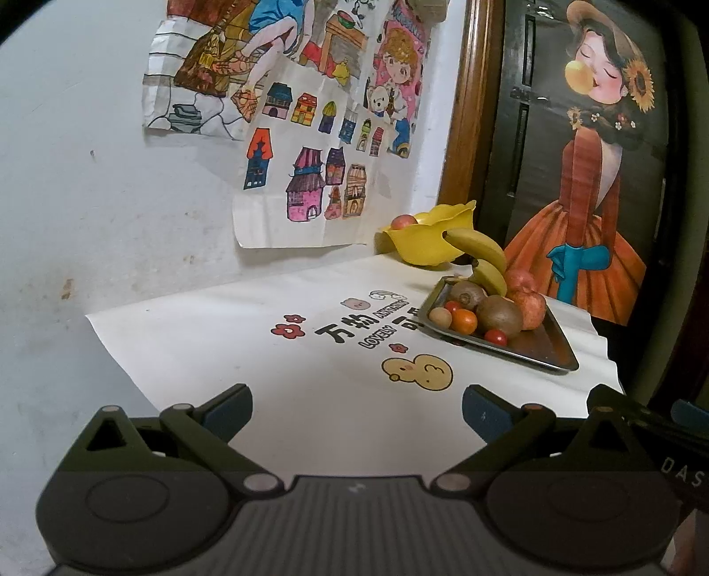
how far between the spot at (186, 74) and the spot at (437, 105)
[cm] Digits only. 71.7
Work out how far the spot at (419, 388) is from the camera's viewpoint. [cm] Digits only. 25.8
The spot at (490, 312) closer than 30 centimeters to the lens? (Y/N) N
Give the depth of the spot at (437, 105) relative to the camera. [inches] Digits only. 29.6
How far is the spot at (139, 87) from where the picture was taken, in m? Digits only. 0.204
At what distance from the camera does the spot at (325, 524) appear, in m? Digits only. 0.047
